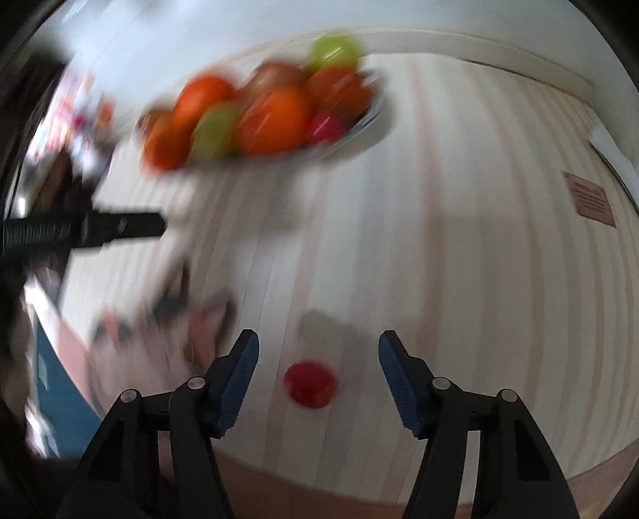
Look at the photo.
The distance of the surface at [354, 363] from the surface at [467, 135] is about two hundred twelve millimetres.
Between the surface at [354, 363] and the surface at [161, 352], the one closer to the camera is the surface at [354, 363].
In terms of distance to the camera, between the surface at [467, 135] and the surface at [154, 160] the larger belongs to the surface at [154, 160].
